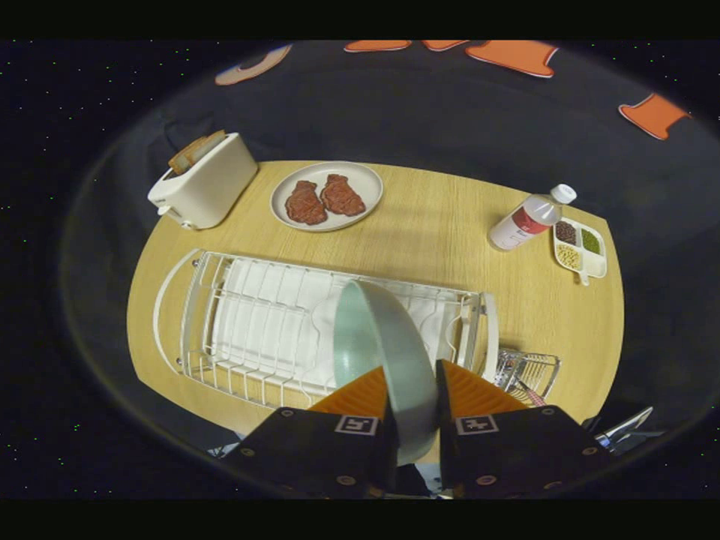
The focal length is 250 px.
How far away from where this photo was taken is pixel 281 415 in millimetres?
77

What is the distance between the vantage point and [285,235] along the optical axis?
406 mm

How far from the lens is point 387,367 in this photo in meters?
0.099

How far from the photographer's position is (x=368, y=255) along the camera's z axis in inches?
15.16

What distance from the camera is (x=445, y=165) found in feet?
1.484

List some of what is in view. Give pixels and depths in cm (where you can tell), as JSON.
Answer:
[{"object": "small wire basket", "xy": [530, 370]}, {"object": "small divided dish", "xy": [580, 250], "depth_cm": 35.3}, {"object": "round wooden table", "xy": [435, 232], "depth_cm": 39.4}, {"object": "white wire dish rack", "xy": [262, 323]}, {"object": "pale green plate", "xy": [383, 352]}, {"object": "white toaster", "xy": [205, 184]}]

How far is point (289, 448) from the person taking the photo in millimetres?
57

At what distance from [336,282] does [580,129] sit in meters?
0.539

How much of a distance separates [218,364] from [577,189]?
827mm

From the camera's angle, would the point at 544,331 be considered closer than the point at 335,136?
Yes

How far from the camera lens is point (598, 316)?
0.311 metres

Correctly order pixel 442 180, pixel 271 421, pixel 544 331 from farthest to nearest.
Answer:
pixel 442 180, pixel 544 331, pixel 271 421

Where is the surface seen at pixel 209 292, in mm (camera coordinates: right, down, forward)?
(-270, 41, 375)

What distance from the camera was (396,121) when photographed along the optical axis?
381mm

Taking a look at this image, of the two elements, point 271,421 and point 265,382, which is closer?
point 271,421

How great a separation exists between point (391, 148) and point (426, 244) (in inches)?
9.96

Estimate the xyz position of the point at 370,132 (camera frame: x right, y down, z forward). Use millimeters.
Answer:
(4, -314, 419)

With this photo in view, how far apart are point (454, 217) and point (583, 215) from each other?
36.3cm
